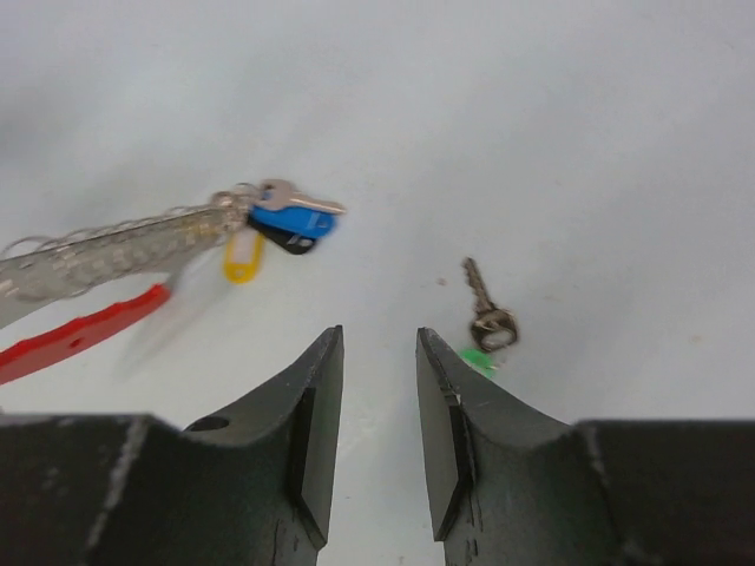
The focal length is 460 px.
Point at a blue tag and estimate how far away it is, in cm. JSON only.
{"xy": [300, 221], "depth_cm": 26.2}
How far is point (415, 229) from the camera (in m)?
0.269
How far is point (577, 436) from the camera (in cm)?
3.5
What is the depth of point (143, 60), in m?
0.320
